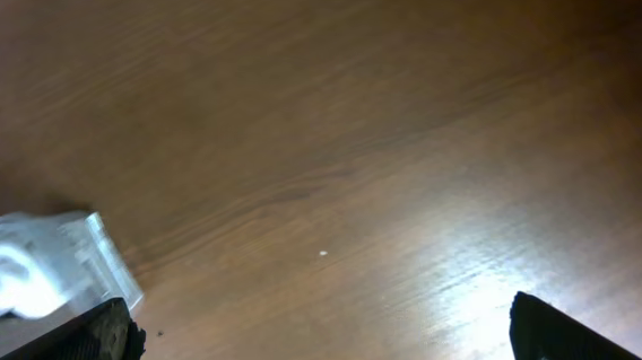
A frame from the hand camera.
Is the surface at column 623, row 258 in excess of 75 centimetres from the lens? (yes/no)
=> No
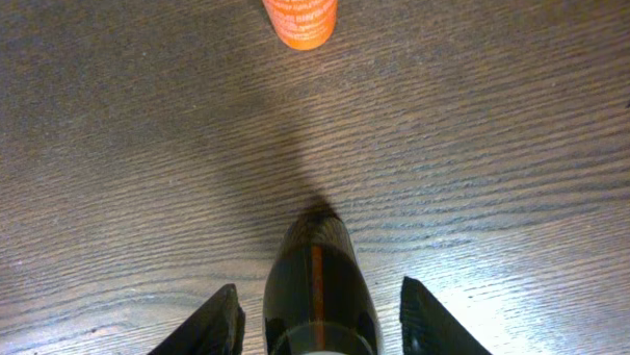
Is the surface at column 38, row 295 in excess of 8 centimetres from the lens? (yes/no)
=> Yes
